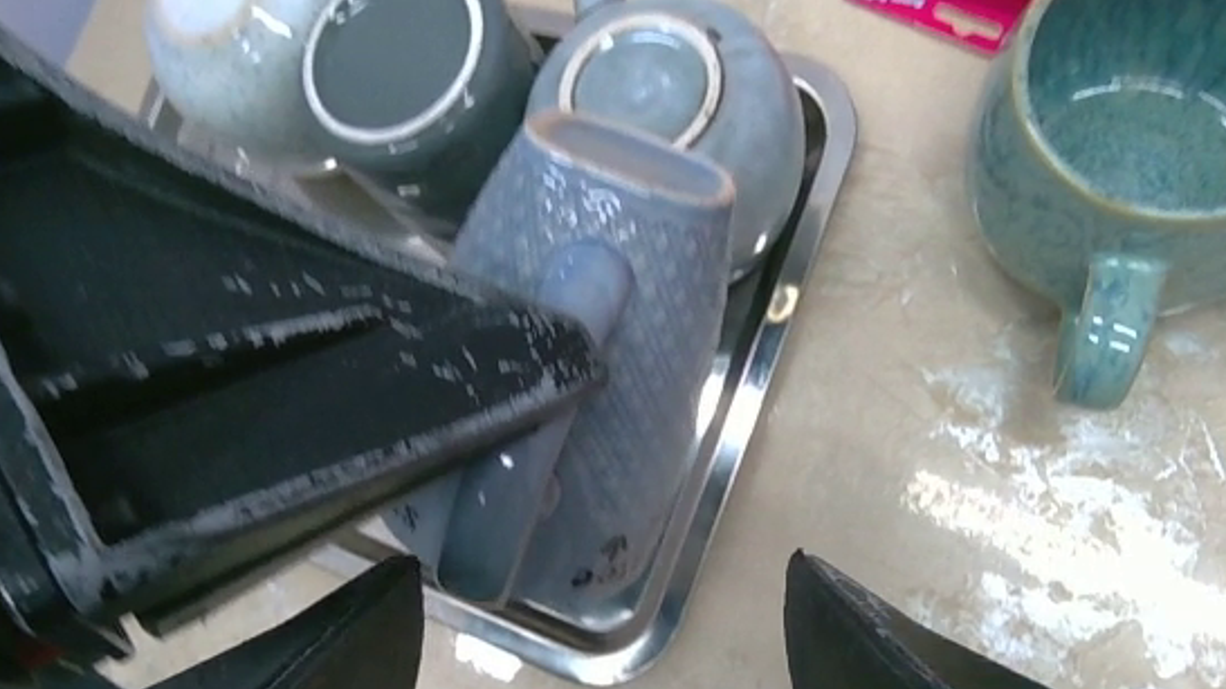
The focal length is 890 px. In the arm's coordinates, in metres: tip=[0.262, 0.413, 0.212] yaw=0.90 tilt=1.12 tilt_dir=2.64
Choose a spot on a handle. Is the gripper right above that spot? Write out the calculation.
Handle: pixel (1101, 335)
Spot straight below the gripper: (769, 626)
Offset right in the image ~ 0.105 m
Offset up in the image ~ 0.075 m
Image right, in the arm's axes = (cos(yaw), sin(yaw)) = (cos(0.90), sin(0.90)) = (0.622, 0.783)
Image up, in the arm's axes = (-sin(yaw), cos(yaw)) = (-0.783, 0.622)
Move = offset right * image right + offset up * image up = 0.105 * (0.622, 0.783) + 0.075 * (-0.783, 0.622) = (0.007, 0.129) m
New position = tip + move = (0.262, 0.413) + (0.007, 0.129) = (0.269, 0.542) m
Distance to move = sqrt(0.007**2 + 0.129**2) = 0.129 m
Lined up (within 0.02 m)? 0.129 >= 0.02, so no
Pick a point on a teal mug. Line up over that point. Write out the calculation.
Teal mug: pixel (1141, 122)
Spot straight below the gripper: (769, 626)
Offset right in the image ~ 0.138 m
Offset up in the image ~ 0.170 m
Image right, in the arm's axes = (cos(yaw), sin(yaw)) = (cos(0.90), sin(0.90)) = (0.622, 0.783)
Image up, in the arm's axes = (-sin(yaw), cos(yaw)) = (-0.783, 0.622)
Move = offset right * image right + offset up * image up = 0.138 * (0.622, 0.783) + 0.170 * (-0.783, 0.622) = (-0.047, 0.214) m
New position = tip + move = (0.262, 0.413) + (-0.047, 0.214) = (0.215, 0.627) m
Distance to move = sqrt((-0.047)**2 + 0.214**2) = 0.219 m
Lined up already (within 0.02 m)? 0.219 >= 0.02, so no
